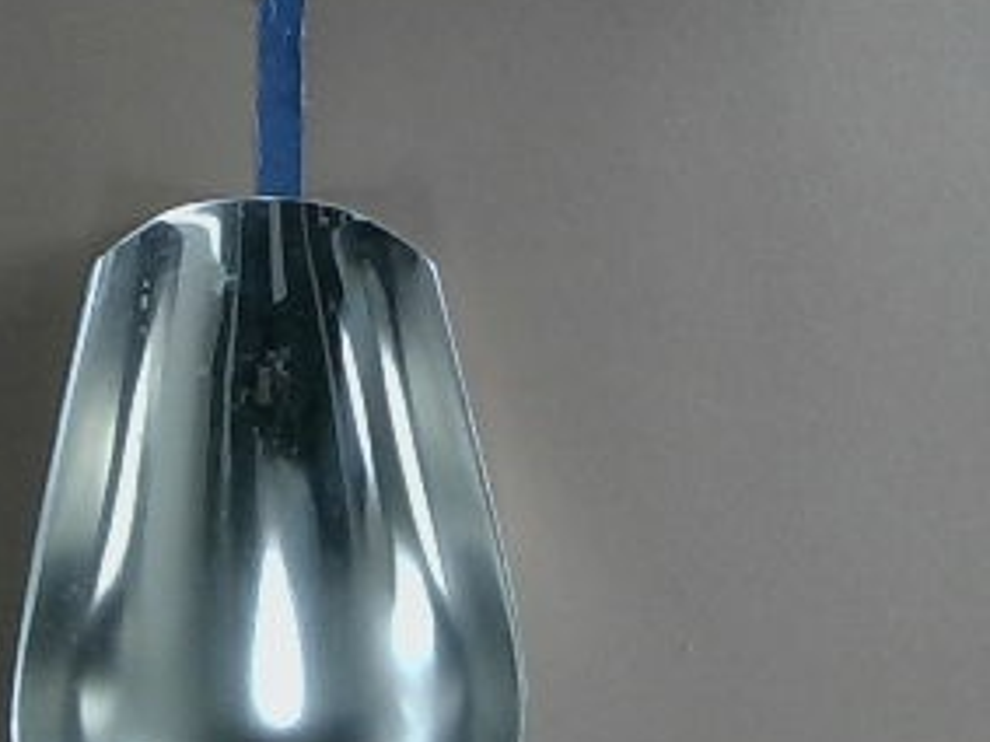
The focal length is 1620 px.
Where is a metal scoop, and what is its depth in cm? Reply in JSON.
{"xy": [271, 673], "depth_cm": 31.9}
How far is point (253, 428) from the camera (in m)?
0.325
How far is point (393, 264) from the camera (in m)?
0.336
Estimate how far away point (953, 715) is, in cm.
34.7
